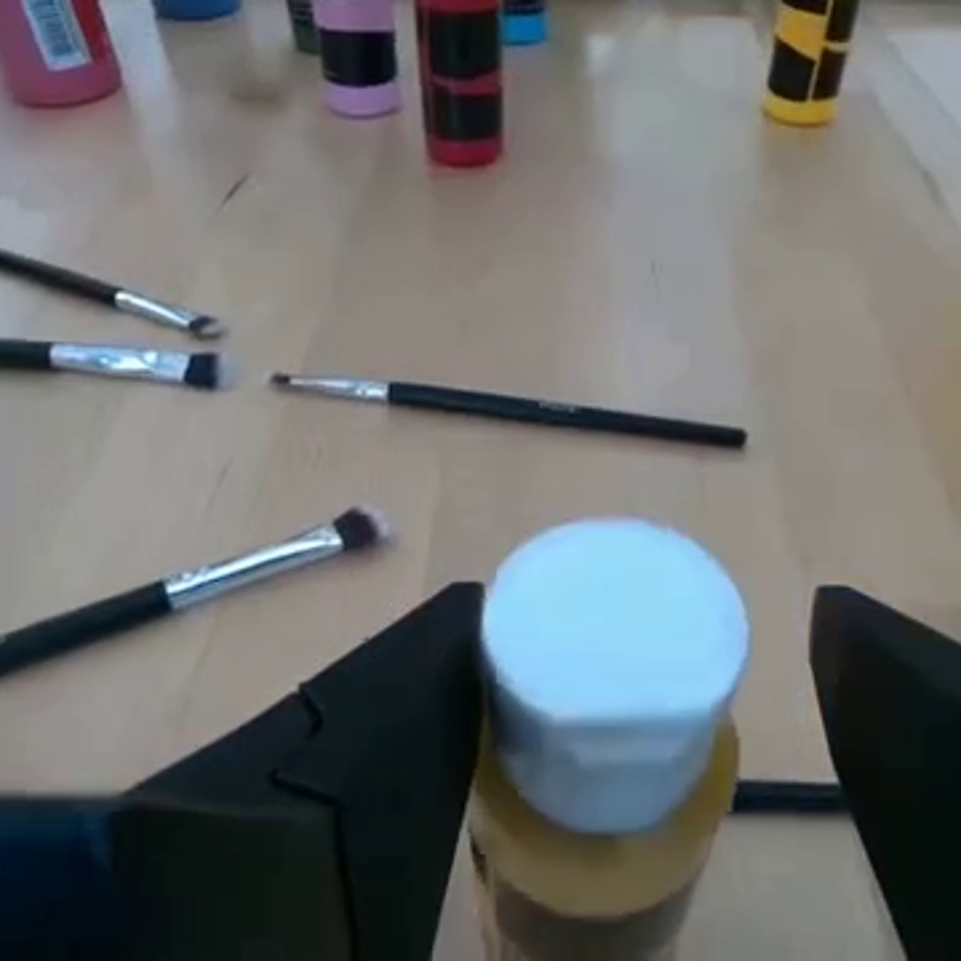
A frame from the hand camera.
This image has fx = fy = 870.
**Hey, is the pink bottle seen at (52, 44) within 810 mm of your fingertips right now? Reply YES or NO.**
YES

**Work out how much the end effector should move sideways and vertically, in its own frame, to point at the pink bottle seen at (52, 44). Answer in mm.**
It's 238 mm left and 99 mm up.

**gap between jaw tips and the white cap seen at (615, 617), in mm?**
Estimated at 22 mm.

